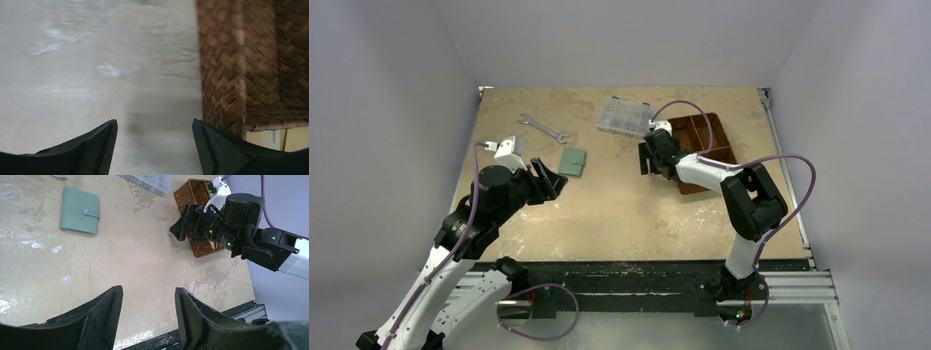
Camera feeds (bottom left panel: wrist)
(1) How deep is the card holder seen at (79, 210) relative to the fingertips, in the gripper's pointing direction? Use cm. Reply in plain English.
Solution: Along the gripper's pointing direction, the card holder seen at (79, 210) lies ahead of the fingertips by 25.8 centimeters.
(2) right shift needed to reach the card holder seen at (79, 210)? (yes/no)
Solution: no
